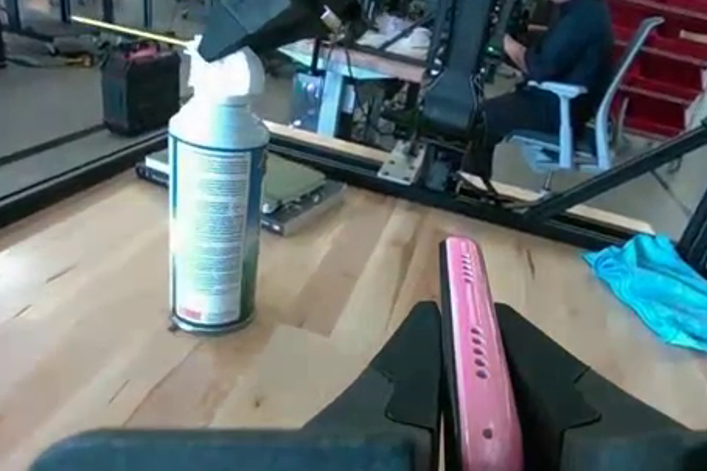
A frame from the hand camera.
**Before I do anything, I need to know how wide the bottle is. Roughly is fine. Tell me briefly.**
That'd be about 0.06 m.

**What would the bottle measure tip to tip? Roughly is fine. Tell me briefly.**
I'd guess 0.21 m.

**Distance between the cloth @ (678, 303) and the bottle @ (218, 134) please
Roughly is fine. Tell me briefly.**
Estimated: 0.53 m.

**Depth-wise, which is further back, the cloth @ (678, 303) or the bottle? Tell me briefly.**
It would be the cloth.

